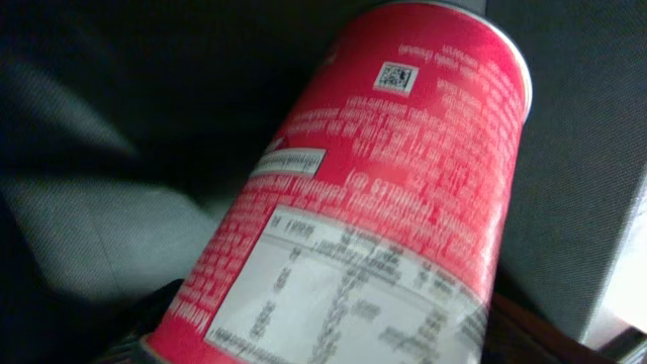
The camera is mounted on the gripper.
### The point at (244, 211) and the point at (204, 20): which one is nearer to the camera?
the point at (244, 211)

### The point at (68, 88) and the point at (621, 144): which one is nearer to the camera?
the point at (68, 88)

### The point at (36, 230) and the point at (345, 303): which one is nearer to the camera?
the point at (345, 303)

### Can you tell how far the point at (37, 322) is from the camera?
115 mm

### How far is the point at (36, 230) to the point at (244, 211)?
81 mm

